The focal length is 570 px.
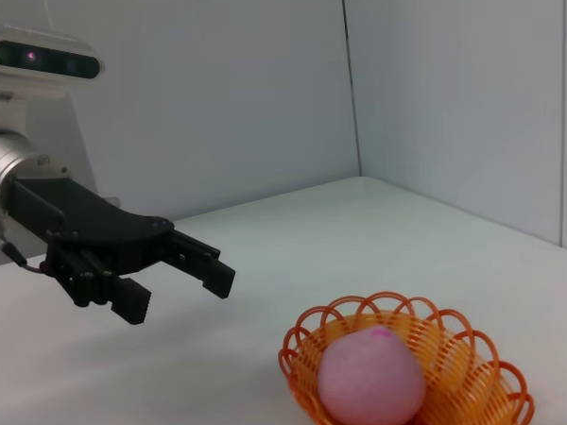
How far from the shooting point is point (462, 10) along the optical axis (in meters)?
0.594

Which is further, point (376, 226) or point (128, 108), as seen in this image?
point (128, 108)

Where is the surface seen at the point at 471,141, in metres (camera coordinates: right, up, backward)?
(0.211, 0.080, -0.640)

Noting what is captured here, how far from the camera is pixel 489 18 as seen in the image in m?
0.562

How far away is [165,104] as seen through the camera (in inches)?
30.62

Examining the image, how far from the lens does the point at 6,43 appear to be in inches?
14.74

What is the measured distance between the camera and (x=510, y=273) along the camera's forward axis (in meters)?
0.525

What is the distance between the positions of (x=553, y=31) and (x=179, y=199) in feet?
1.715

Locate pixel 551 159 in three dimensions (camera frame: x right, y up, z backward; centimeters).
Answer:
(25.4, 5.1, -54.1)

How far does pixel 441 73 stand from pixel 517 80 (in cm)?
11.8

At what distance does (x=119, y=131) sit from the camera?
771mm

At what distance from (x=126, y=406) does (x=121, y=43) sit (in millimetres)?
485

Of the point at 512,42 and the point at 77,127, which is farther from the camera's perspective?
the point at 77,127

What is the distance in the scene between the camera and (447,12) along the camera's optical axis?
617mm

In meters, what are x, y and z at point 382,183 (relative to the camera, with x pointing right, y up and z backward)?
(0.146, 0.043, -0.843)

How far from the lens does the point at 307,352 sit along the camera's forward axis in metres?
0.407

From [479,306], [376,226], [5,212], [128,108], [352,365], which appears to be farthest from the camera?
[128,108]

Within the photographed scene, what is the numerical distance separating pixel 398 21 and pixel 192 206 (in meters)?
0.377

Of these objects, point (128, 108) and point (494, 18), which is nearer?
point (494, 18)

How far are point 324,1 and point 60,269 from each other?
59.1 centimetres

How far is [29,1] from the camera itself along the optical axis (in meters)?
0.694

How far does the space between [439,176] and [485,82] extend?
15.2 cm

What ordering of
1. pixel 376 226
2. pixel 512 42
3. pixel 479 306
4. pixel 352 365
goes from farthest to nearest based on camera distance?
pixel 376 226
pixel 512 42
pixel 479 306
pixel 352 365
